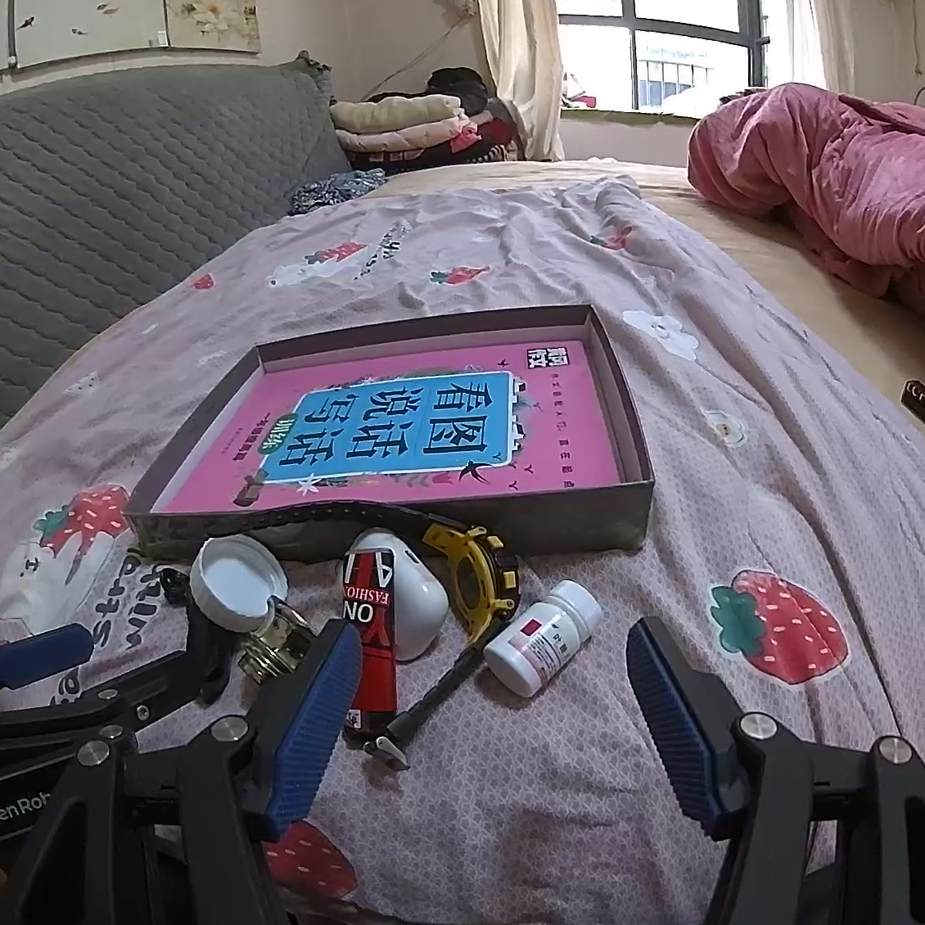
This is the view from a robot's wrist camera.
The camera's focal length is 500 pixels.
* **closer to camera (the white round lid @ column 236, row 579 vs the white pill bottle):** white pill bottle
* **the white pill bottle real width (mm):** 27
* **object length the white pill bottle (mm):** 50
* **range the white pill bottle @ column 550, row 631 to the white round lid @ column 236, row 579 (mm):** 152
